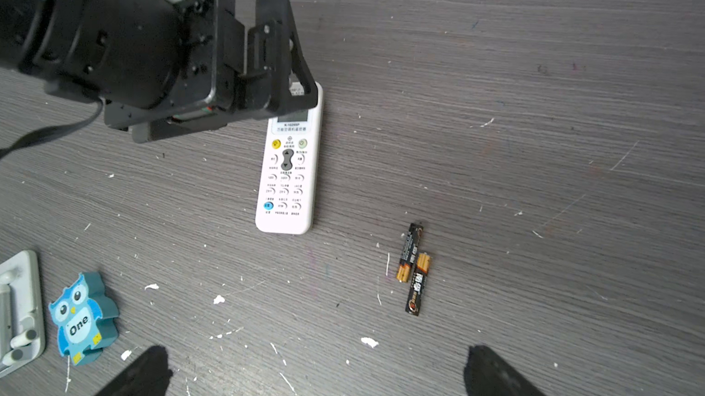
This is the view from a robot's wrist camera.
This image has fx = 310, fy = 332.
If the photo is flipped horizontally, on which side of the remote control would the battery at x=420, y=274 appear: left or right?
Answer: Left
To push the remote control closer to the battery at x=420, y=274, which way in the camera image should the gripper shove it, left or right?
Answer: Right
